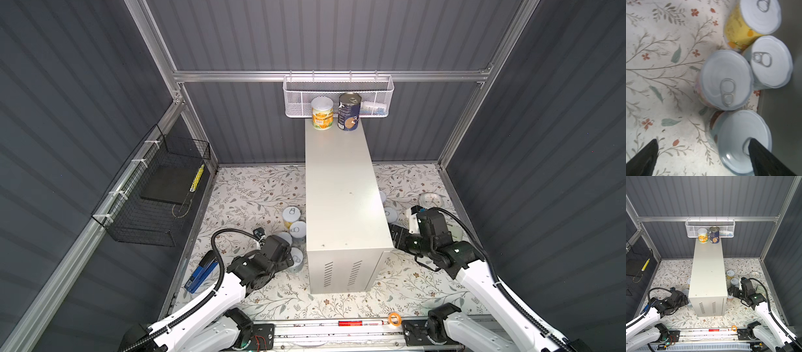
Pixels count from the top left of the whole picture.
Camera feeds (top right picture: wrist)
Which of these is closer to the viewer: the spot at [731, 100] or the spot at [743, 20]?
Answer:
the spot at [731, 100]
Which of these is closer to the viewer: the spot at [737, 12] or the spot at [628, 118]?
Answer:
the spot at [628, 118]
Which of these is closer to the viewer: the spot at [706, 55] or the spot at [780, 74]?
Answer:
the spot at [780, 74]
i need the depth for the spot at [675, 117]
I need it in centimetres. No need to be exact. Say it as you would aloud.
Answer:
sixteen centimetres
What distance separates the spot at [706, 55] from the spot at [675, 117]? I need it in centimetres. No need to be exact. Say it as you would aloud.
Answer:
twelve centimetres
